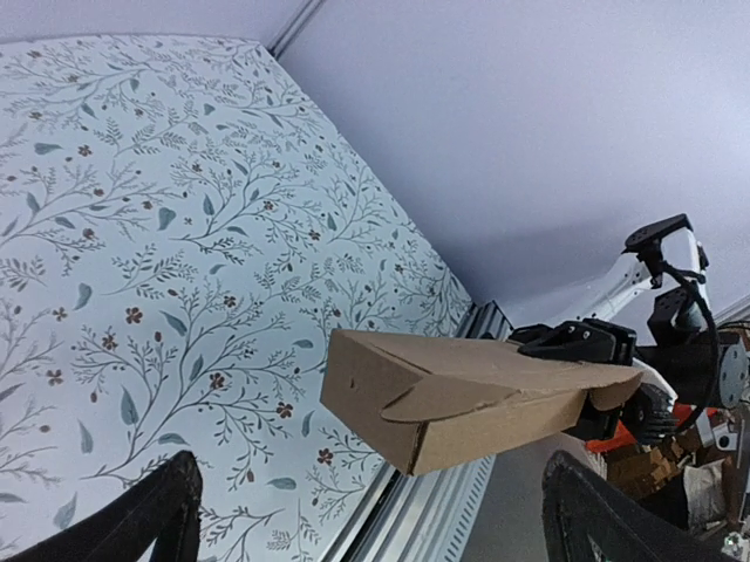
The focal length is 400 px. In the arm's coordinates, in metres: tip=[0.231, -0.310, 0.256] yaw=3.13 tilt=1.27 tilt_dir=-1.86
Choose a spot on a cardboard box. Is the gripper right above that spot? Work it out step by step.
Cardboard box: pixel (436, 403)
Spot straight below the gripper: (149, 511)
Error right in the image ~ 0.063 m
Error up in the image ~ 0.050 m
Image right, in the arm's axes = (cos(yaw), sin(yaw)) = (cos(3.13), sin(3.13)) = (-1.000, 0.012)
Image up, in the arm's axes = (-sin(yaw), cos(yaw)) = (-0.012, -1.000)
Move = error right * image right + error up * image up = 0.063 * (-1.000, 0.012) + 0.050 * (-0.012, -1.000) = (-0.064, -0.049) m
New position = tip + move = (0.231, -0.310) + (-0.064, -0.049) = (0.167, -0.359) m
Length of the move = sqrt((-0.064)**2 + (-0.049)**2) = 0.081 m
Lined up (within 0.02 m)? 0.081 >= 0.02, so no
